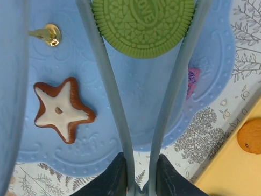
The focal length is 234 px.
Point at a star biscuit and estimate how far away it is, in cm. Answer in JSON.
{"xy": [58, 109], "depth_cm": 16.7}
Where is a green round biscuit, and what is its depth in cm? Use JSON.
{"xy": [143, 20], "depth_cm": 9.9}
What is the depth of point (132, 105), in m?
0.159
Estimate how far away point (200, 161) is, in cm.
28.4
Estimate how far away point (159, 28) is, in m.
0.101
